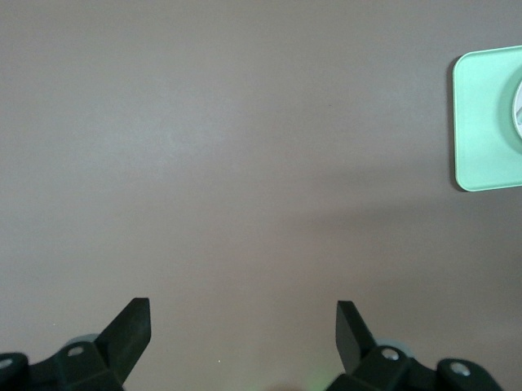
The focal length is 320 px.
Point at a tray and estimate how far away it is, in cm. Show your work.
Location: (486, 75)
Edges: (487, 50), (487, 189)
Span in pixels = 189 - 50 = 139 px
Actual span: about 26.6 cm
Depth = focal length * actual span / span in pixels = 320 * 26.6 / 139 = 61.2 cm
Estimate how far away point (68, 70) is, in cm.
60.8
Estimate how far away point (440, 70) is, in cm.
60.1
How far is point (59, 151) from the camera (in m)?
0.631
